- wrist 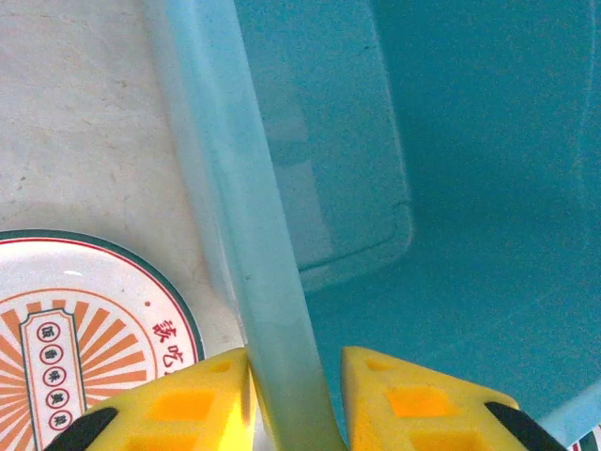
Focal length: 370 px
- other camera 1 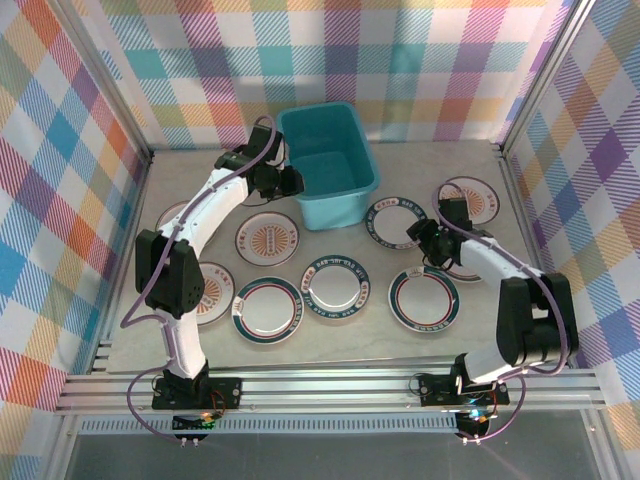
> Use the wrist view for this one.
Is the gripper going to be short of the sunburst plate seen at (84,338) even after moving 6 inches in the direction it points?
Nope.
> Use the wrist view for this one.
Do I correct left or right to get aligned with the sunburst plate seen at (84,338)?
left
